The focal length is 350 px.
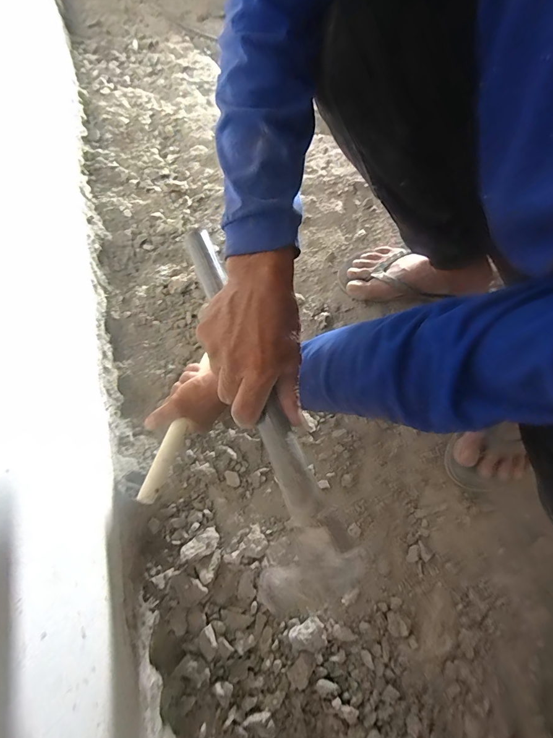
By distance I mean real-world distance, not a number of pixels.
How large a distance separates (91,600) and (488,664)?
1.480 ft

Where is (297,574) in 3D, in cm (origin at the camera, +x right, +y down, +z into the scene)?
(1.6, 15.1, 26.3)

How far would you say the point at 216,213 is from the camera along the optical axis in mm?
676

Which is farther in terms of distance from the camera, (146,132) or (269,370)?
(146,132)

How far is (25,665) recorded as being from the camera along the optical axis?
243 mm

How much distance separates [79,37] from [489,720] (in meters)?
1.49

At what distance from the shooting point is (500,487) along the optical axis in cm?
49.7

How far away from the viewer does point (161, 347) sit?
572 millimetres

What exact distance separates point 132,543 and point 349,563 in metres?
0.32

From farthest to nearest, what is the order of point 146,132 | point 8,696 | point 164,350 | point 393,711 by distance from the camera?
point 146,132 → point 164,350 → point 393,711 → point 8,696

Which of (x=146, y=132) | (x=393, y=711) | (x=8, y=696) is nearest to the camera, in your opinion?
(x=8, y=696)

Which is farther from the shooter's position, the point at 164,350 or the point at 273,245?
the point at 164,350

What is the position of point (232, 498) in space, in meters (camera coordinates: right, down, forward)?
(-0.059, 0.175, 0.489)

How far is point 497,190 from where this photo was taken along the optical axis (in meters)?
0.25

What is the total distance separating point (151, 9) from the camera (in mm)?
938

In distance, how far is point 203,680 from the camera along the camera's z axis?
417 mm

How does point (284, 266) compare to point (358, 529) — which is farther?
point (358, 529)

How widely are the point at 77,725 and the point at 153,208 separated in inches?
27.57

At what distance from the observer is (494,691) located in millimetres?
407

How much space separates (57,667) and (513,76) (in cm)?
50.0

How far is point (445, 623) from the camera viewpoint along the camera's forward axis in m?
0.44

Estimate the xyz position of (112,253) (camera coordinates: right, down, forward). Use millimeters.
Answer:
(-290, -206, 639)

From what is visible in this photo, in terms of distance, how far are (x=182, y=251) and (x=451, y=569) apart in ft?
2.15
